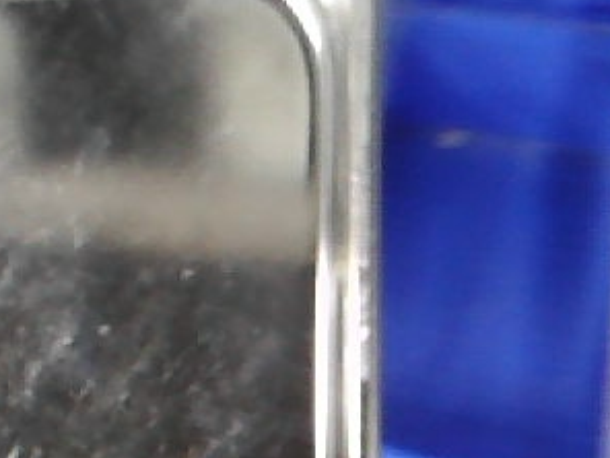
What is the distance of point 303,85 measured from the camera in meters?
0.162

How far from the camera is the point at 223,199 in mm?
158

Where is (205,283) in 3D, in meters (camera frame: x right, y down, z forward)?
(-0.015, 0.008, 0.155)

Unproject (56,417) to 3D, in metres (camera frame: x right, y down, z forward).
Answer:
(-0.037, 0.028, 0.154)

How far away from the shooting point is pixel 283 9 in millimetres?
164

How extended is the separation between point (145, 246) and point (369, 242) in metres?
0.040

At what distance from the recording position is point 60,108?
16.9 centimetres

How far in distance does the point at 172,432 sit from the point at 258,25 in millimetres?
65

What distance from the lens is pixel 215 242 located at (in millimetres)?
156

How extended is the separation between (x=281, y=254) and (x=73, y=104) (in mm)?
45

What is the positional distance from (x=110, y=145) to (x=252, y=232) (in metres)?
0.029

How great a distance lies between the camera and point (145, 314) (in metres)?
0.155

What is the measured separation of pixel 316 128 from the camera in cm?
15.6

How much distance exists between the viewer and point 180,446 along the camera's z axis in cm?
14.8

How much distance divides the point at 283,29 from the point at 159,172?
0.030 metres

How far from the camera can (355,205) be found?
13.9 cm

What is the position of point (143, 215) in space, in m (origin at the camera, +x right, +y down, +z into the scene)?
(-0.025, -0.002, 0.161)

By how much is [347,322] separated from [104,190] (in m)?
0.049
